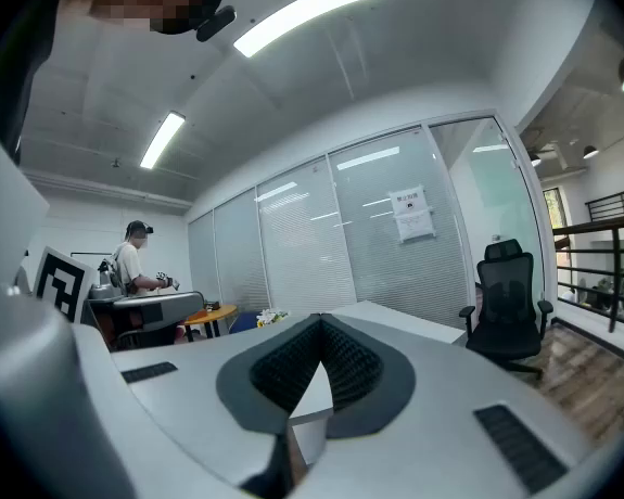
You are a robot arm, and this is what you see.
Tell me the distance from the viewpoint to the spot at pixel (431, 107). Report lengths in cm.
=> 120.3 cm
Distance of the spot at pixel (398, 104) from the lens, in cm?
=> 137.7 cm
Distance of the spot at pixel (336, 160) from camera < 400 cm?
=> yep
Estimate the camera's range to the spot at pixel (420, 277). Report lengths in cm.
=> 139.1 cm
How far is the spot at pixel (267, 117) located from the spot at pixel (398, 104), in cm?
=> 212.5 cm
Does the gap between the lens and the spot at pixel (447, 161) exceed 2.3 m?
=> nope
